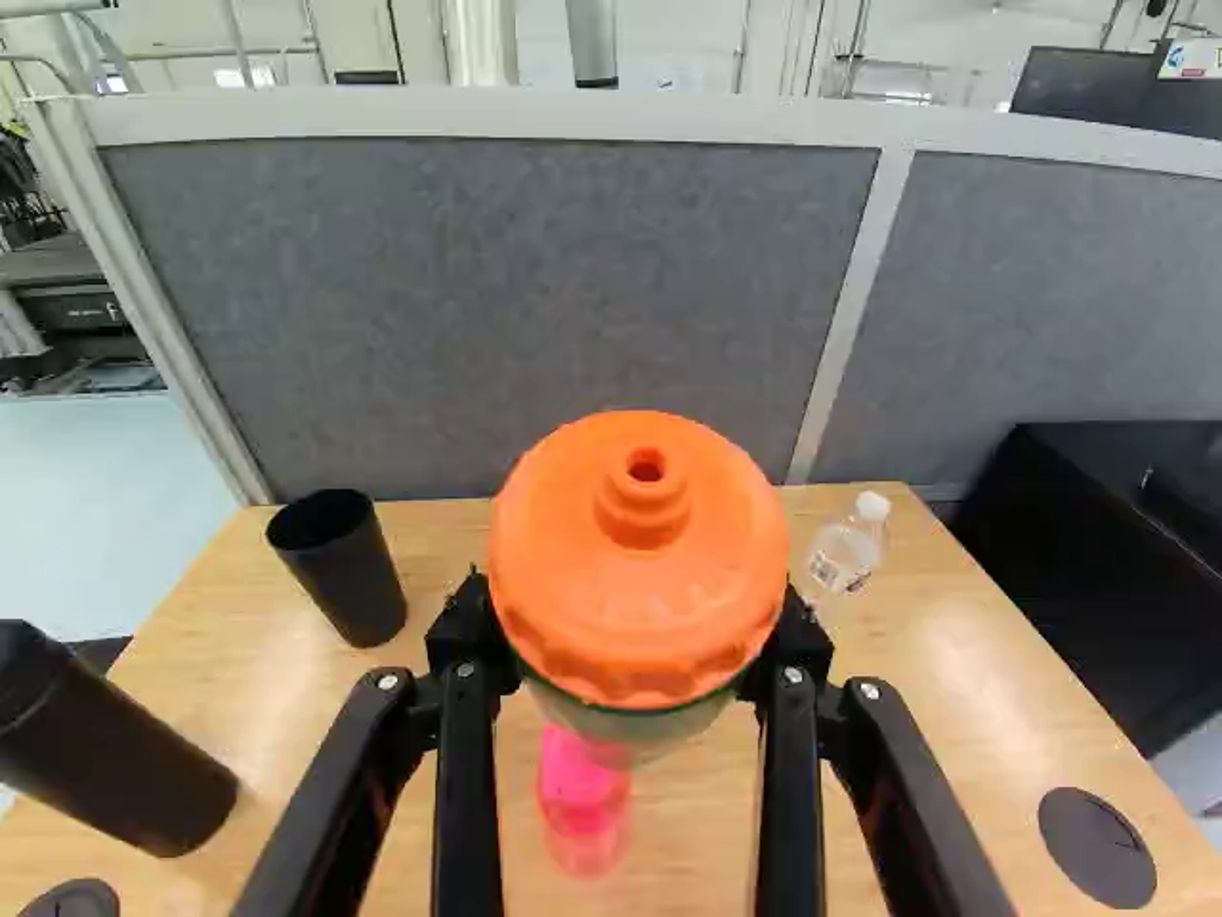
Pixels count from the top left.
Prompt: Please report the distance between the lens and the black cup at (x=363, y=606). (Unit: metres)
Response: 0.462 m

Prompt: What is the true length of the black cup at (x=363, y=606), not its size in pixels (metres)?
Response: 0.171 m

